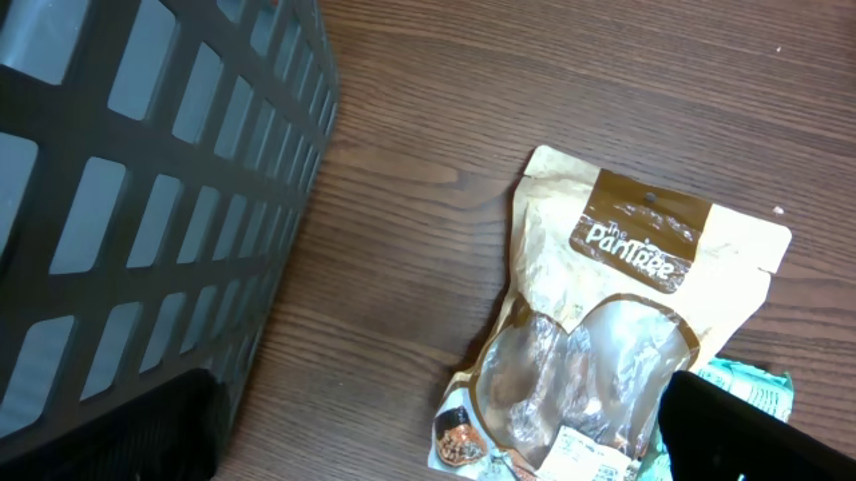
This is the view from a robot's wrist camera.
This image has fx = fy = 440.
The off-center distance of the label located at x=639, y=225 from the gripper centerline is 5.0 inches to the right.
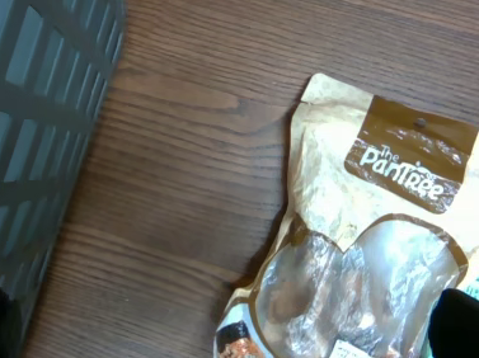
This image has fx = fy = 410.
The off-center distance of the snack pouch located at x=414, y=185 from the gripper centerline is 5.1 inches to the right.
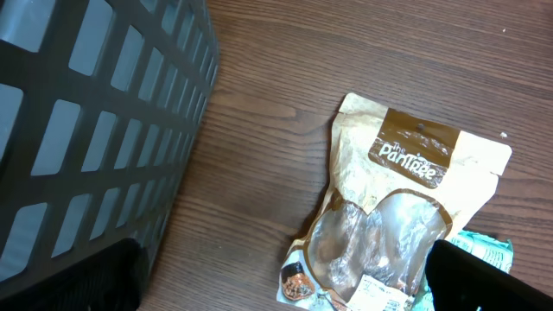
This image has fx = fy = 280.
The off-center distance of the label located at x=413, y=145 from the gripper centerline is 5.0 inches to the right.
